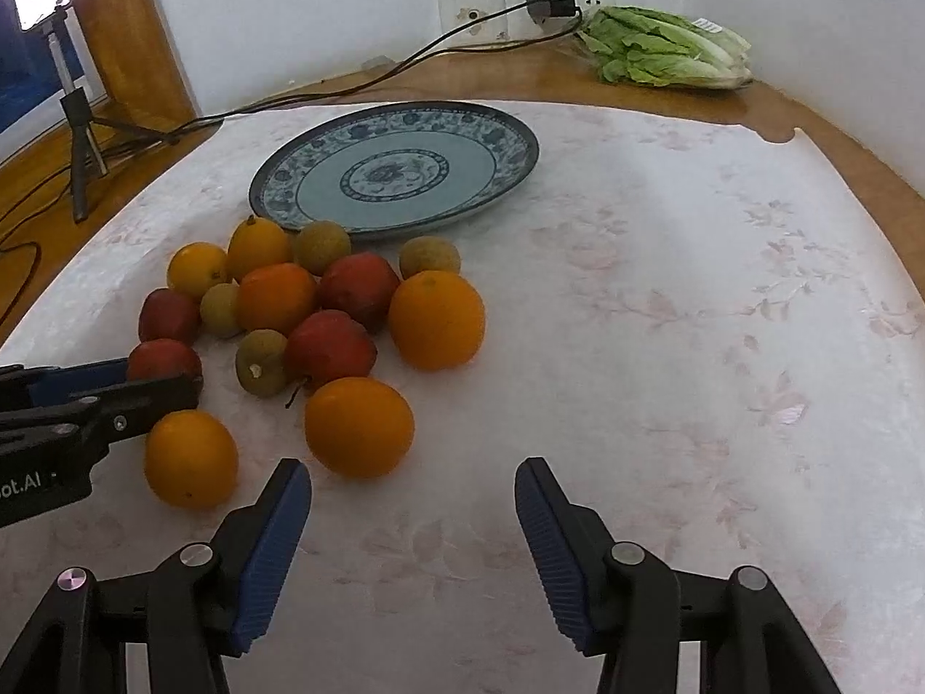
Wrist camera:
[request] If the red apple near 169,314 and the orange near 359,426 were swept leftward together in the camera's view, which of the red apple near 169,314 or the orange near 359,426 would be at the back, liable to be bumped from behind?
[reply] the orange
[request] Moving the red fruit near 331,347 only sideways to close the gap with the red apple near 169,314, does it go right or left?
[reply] left
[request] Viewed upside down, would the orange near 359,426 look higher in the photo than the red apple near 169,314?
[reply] yes
